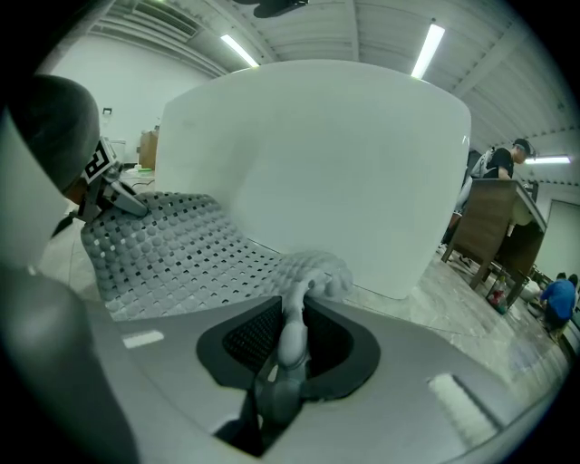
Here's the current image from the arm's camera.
Question: Which object lies further away from the lens, the point at x=263, y=121 or the point at x=194, y=139? Answer in a sentence.
Answer: The point at x=194, y=139 is more distant.

Question: What depth does the camera see the point at x=261, y=208 at? Tell me briefly.
Answer: Approximately 38.6 centimeters.

Question: Can you measure the point at x=194, y=139 to the point at x=261, y=208? Tell me briefly.
Answer: Just about 41.6 centimeters.

Question: Estimate how far from the lens the point at x=207, y=184 is. Tell me briefly.
Answer: 44.2 centimeters, roughly.

